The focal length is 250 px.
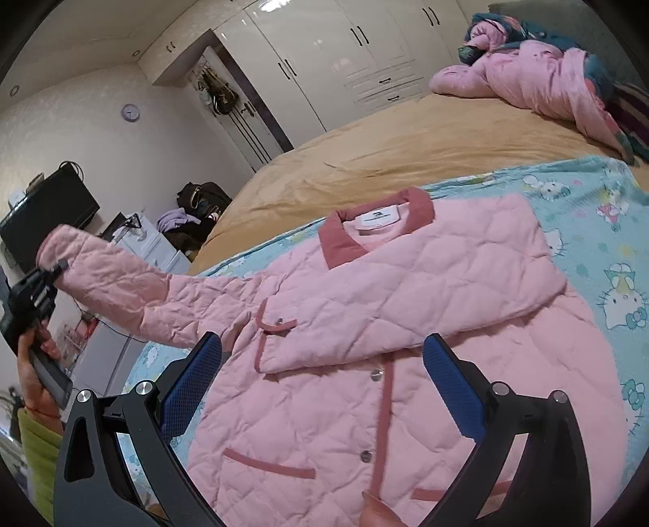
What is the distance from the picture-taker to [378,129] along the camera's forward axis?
3.423 feet

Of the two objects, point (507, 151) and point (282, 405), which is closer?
point (282, 405)

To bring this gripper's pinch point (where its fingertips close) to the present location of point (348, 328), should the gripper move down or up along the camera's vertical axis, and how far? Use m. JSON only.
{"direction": "down", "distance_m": 0.037}

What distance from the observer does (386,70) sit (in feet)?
5.875

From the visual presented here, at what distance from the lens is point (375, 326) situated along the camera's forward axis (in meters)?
0.279

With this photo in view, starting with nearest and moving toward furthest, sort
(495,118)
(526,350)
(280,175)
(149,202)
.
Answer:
1. (526,350)
2. (495,118)
3. (280,175)
4. (149,202)

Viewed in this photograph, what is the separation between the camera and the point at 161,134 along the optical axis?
6.438ft

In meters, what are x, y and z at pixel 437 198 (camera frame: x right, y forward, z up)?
(0.234, 0.456, 0.140)

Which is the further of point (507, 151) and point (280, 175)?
point (280, 175)

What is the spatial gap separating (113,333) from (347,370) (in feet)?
4.327

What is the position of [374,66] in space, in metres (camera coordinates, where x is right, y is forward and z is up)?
(0.499, 1.779, 1.927)

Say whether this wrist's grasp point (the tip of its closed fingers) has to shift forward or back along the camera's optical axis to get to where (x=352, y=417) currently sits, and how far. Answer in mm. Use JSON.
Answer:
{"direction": "forward", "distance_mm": 108}

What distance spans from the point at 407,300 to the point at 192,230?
5.721 ft

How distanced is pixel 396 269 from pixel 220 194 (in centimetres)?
222.4

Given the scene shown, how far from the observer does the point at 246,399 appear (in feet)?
1.042

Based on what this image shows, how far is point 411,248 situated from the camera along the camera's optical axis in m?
0.326

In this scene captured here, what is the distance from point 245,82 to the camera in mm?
2029

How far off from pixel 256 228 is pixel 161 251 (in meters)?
1.077

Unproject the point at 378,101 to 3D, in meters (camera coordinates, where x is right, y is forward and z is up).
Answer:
(0.557, 2.034, 1.652)

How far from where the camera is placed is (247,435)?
0.264 m

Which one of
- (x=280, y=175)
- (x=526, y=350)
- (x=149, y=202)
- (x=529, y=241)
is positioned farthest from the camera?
(x=149, y=202)

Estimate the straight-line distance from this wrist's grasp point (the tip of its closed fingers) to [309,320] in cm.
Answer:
20.9

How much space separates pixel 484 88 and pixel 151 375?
1.711m

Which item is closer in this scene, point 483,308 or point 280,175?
point 483,308

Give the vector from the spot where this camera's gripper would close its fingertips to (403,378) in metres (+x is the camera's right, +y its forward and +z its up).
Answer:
(0.088, 0.115, -0.086)

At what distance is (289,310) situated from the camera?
37.4cm

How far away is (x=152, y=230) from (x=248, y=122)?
1881 millimetres
